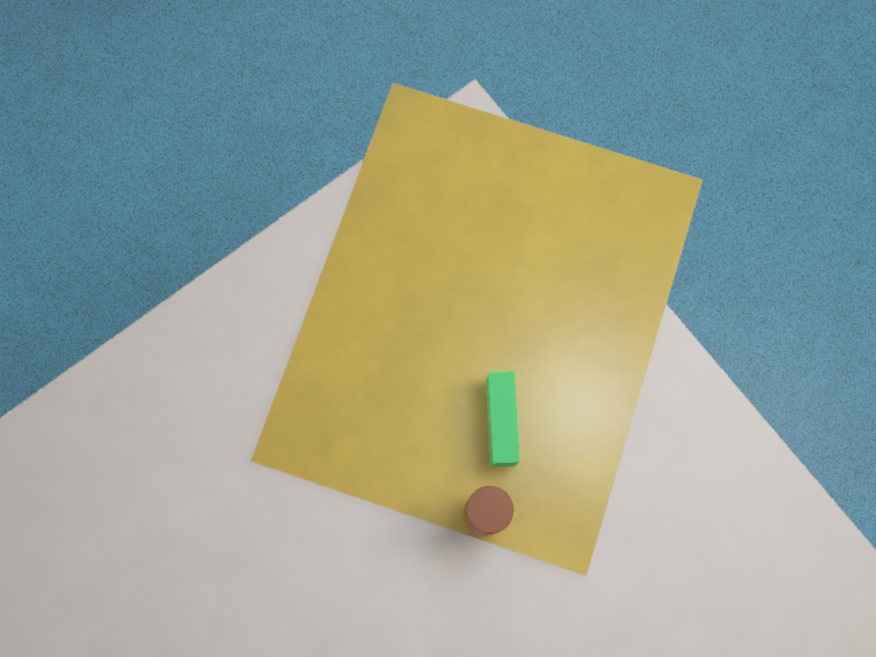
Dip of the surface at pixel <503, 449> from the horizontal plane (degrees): 0
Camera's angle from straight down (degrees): 13
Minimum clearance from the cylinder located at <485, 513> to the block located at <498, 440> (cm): 2.3
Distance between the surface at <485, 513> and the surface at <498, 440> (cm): 8.2
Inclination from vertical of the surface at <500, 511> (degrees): 90
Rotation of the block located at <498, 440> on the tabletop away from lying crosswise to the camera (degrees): 88
